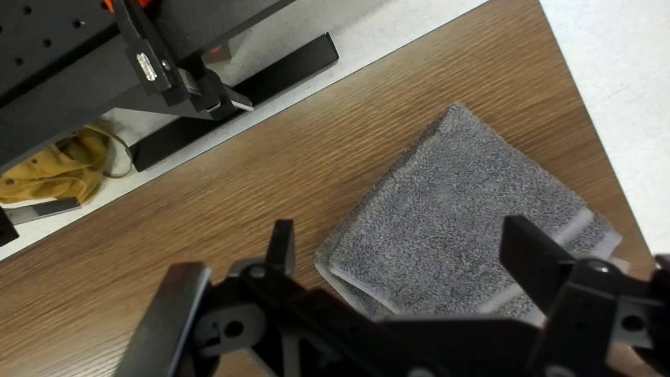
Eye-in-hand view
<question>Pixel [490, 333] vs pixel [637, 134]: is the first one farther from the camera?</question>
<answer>no</answer>
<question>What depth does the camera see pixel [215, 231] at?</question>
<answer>around 0.347 meters</answer>
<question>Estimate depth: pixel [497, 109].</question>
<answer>around 0.325 meters</answer>
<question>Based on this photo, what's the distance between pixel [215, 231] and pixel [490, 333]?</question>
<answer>around 0.295 meters</answer>
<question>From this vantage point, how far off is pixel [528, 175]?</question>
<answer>around 0.320 meters</answer>
